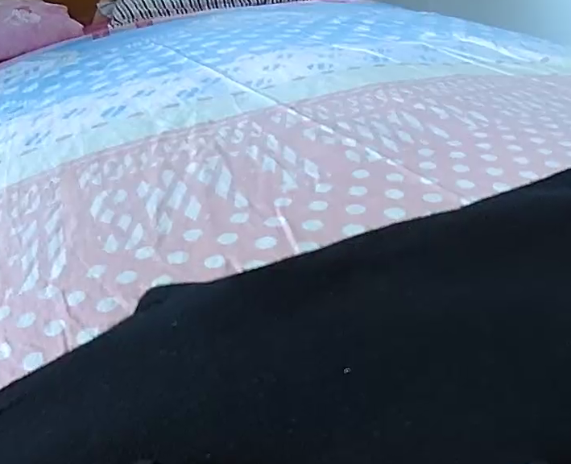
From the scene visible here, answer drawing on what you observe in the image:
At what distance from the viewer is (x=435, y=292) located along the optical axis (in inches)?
5.89

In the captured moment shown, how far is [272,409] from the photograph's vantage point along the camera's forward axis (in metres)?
0.119

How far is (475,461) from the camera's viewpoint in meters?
0.101

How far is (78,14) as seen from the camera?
1526 mm

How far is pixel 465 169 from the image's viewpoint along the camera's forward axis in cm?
26.8

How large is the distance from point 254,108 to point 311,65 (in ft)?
0.522

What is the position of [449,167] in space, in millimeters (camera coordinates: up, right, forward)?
(40, 93, 273)

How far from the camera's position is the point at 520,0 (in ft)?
5.636

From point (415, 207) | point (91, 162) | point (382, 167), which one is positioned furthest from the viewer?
point (91, 162)

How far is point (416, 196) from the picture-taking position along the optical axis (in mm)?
246

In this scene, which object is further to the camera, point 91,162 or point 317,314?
point 91,162

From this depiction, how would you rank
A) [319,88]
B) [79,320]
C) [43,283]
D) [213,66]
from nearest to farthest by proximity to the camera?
[79,320], [43,283], [319,88], [213,66]

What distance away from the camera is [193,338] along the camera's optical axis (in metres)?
0.141

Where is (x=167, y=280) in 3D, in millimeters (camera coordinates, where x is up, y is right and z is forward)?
(-19, -50, 203)

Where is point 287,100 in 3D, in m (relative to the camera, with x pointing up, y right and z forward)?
(0.114, 0.000, 0.417)

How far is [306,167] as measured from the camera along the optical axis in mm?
288

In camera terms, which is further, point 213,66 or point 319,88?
point 213,66

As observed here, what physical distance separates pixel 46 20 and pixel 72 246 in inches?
49.17

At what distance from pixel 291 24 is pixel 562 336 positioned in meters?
0.886

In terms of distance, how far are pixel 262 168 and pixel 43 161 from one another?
0.187 metres

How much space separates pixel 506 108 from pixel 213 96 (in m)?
0.258

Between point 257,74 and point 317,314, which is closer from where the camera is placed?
point 317,314

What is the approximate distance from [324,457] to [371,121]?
0.285 meters
